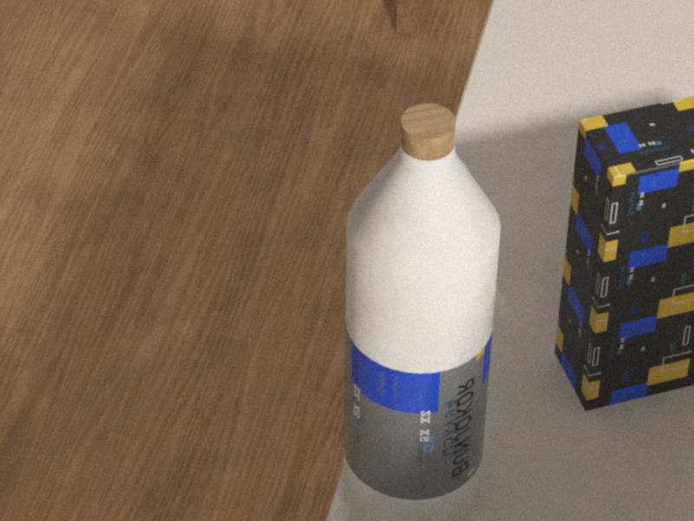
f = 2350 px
Less than 0.85 meters from the camera: is that where the bottle seen at 418,330 is? Yes or no? -> No
how about the spot at pixel 468,207, is it farther than 2.3 meters from the camera
Yes or no? -> No
Depth reading at the spot at pixel 515,366, in m? Round it. Reply in plain English. -> The camera is 1.6 meters from the spot at pixel 515,366.
Camera-to-spot at pixel 639,366 range, in m? Round it. Reply in plain English. -> Roughly 1.5 meters from the viewpoint.
How far away from the viewer does the spot at pixel 667,372 sit, in m? Round it. Reply in plain English. -> Somewhere near 1.5 meters.
What's the distance to the spot at pixel 148,174 from the camera position, in m? Round it. Reply in plain English. -> Approximately 3.1 meters.
Checking: how far is the spot at pixel 678,95 from my camera right now, in m? Round it. Reply in plain English. -> Its depth is about 1.8 meters.
